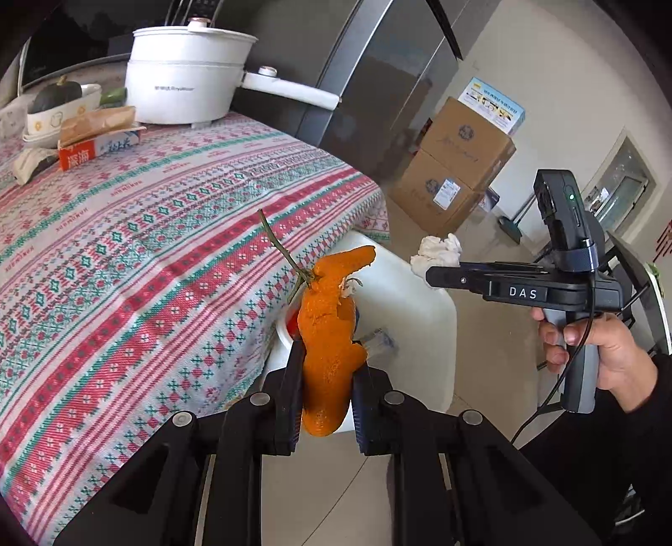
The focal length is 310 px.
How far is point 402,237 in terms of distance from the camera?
1.01 metres

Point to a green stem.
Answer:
(281,246)

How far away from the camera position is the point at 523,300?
0.450 ft

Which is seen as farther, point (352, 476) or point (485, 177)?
point (485, 177)

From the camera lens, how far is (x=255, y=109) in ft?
1.88

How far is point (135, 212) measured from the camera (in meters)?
0.19

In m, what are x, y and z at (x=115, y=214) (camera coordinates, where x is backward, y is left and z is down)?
(-0.175, 0.198, -0.064)

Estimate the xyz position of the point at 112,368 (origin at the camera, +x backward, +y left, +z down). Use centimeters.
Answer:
(-11.0, 13.0, 5.1)

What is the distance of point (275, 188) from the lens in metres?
0.29

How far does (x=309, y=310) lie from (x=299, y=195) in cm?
23.7

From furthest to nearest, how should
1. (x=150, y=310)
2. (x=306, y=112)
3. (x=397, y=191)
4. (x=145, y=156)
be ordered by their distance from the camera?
1. (x=397, y=191)
2. (x=306, y=112)
3. (x=145, y=156)
4. (x=150, y=310)

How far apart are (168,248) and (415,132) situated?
1250 millimetres

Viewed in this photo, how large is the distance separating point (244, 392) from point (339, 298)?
18.1 cm

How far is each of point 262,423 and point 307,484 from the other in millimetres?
431

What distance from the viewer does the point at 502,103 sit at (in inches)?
27.21

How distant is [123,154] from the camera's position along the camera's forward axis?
0.758 ft

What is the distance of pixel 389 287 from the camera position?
0.41 metres

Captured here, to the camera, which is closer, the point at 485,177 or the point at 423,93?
the point at 423,93
